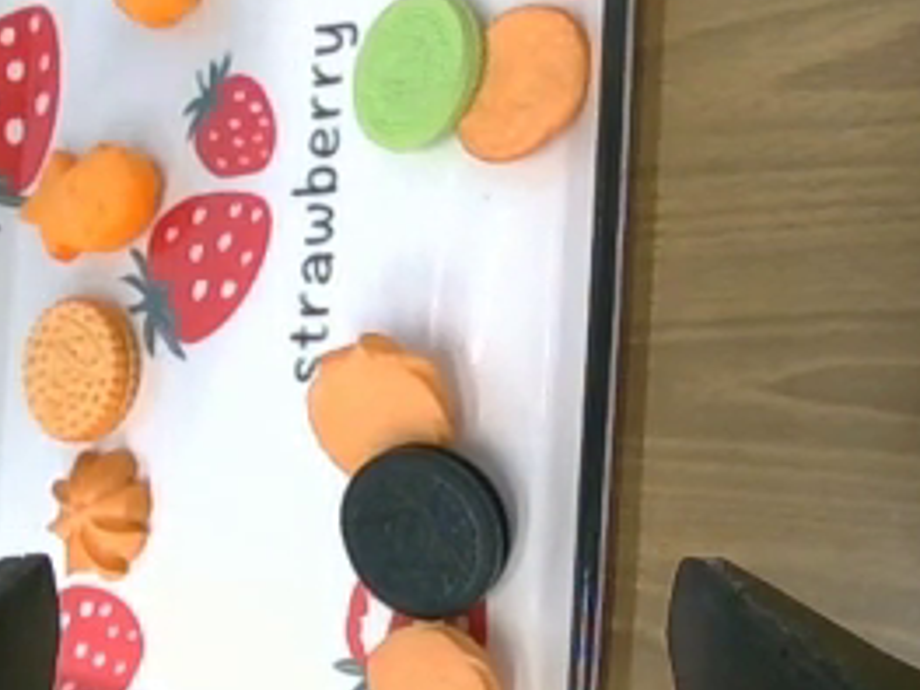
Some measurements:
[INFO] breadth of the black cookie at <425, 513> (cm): 4.6
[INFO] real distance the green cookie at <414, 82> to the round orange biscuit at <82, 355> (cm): 14.9
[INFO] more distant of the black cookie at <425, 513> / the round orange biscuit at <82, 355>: round orange biscuit
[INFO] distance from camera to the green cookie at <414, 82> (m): 0.375
